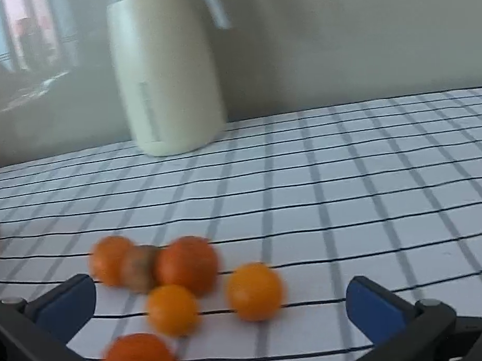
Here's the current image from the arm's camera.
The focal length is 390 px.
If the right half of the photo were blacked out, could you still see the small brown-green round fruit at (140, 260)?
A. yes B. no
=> A. yes
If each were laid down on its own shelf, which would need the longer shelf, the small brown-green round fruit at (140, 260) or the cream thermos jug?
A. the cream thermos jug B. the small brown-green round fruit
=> A. the cream thermos jug
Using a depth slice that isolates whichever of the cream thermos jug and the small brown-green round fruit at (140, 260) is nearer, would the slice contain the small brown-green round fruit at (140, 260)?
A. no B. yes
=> B. yes
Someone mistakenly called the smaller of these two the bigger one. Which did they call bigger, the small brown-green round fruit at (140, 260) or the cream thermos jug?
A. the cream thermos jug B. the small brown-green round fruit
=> B. the small brown-green round fruit
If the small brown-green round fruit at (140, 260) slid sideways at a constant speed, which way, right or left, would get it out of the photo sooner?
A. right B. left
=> B. left
